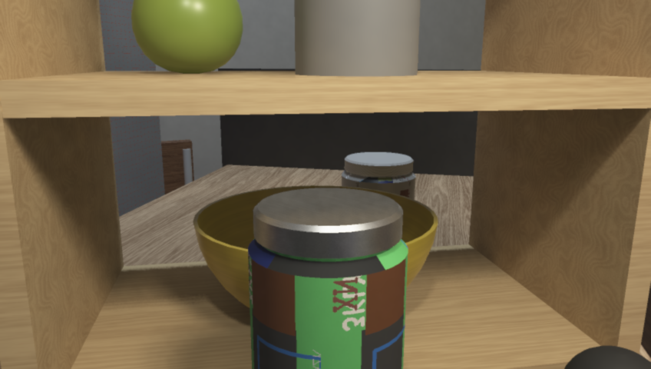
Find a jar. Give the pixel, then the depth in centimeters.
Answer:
[327,280], 20.6 centimeters

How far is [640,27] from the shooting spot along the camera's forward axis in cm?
31.6

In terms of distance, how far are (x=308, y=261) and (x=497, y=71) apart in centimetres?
35.0

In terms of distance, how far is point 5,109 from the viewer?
24.8 centimetres

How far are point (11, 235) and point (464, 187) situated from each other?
0.743 meters

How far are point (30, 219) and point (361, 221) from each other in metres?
0.184

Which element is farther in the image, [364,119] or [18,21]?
[364,119]

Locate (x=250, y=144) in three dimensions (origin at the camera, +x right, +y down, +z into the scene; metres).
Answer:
(-0.152, -0.080, 1.055)

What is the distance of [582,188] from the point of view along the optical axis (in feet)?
1.228

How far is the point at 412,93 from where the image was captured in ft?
0.924

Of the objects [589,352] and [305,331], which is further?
[589,352]

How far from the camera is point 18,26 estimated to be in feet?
0.891

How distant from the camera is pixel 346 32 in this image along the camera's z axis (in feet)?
1.033

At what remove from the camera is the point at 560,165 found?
1.305ft

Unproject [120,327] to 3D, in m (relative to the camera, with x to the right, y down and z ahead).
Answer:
(-0.151, 0.106, 0.384)

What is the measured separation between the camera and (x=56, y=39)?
33.0cm

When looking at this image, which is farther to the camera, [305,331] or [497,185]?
[497,185]

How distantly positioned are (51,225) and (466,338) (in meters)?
0.283
